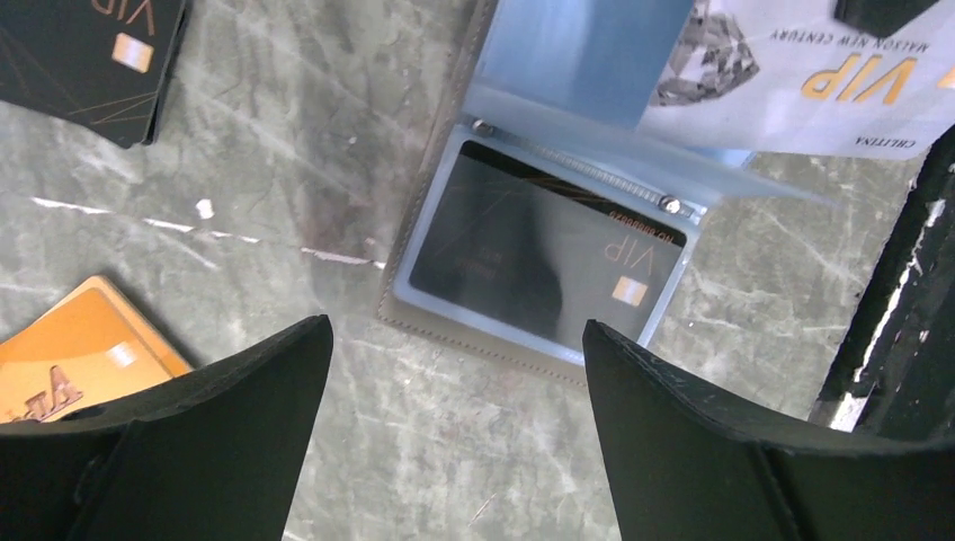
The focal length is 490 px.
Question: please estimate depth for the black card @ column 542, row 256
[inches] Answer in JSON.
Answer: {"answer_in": 6.6}

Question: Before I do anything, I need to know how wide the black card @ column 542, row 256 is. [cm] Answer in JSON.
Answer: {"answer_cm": 5.3}

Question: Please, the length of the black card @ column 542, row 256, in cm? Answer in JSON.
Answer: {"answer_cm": 8.5}

